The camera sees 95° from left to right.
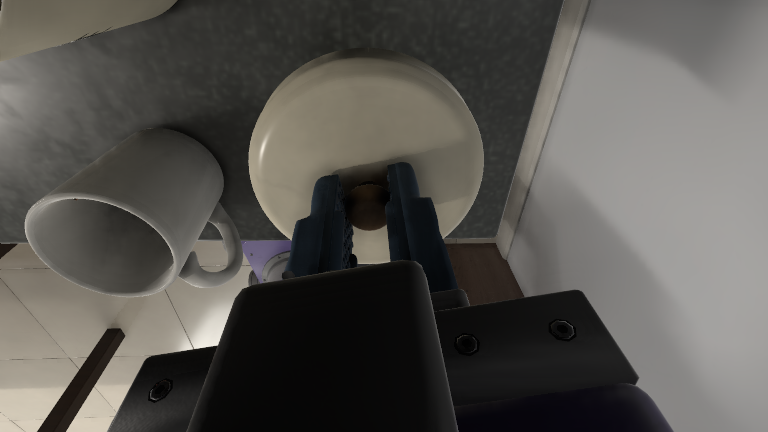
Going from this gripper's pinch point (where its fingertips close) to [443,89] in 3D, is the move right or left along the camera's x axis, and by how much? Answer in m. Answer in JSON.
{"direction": "right", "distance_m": 0.031}

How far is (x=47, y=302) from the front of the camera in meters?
1.49

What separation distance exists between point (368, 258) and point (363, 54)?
100 mm

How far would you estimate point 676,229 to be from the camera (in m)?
0.62

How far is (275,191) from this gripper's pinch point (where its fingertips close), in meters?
0.04

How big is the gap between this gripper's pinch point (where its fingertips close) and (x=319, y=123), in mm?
38

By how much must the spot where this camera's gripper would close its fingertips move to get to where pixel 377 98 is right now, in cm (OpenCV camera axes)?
(0.4, -3.7, -2.0)

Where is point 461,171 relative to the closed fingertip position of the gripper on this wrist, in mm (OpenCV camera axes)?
(42, -11, 2)

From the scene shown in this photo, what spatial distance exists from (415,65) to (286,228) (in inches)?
3.80

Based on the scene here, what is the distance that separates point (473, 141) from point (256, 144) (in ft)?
0.31

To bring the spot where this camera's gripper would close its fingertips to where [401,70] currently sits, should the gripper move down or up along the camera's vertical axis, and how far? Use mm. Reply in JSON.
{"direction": "up", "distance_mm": 47}

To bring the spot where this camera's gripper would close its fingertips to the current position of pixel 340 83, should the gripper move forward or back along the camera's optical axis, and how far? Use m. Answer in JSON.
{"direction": "back", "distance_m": 0.023}

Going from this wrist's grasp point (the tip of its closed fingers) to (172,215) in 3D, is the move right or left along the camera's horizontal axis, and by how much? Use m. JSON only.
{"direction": "left", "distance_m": 0.119}

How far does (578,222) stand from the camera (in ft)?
2.96

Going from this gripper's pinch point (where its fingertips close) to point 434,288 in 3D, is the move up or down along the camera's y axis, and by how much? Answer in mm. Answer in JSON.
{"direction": "down", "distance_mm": 28}

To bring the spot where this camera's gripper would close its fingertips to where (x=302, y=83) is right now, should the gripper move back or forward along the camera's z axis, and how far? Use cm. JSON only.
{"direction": "back", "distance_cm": 2.1}

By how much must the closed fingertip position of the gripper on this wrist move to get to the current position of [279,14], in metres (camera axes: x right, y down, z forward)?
(-0.059, -0.118, 0.064)

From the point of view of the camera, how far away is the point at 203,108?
253 millimetres

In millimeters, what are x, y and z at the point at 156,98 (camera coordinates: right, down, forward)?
(-160, -83, 247)

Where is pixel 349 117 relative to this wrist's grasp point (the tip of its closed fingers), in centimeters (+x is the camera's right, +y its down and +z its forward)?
(-0.7, -3.0, -1.7)
